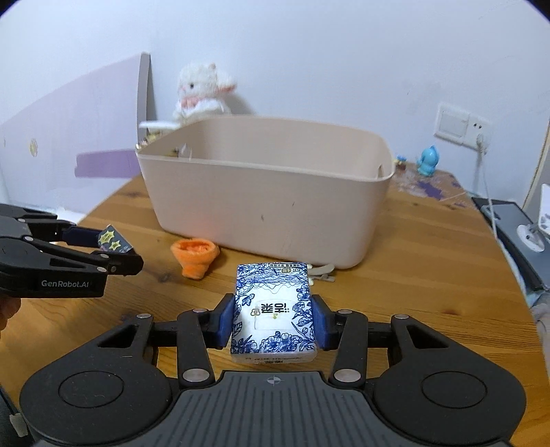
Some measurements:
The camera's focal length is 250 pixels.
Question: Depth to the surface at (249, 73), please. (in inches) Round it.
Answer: ~21 in

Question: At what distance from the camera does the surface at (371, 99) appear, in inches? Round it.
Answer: ~20 in

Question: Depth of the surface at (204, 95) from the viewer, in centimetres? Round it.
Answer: ~50 cm

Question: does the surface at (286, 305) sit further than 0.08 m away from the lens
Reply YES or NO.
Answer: YES

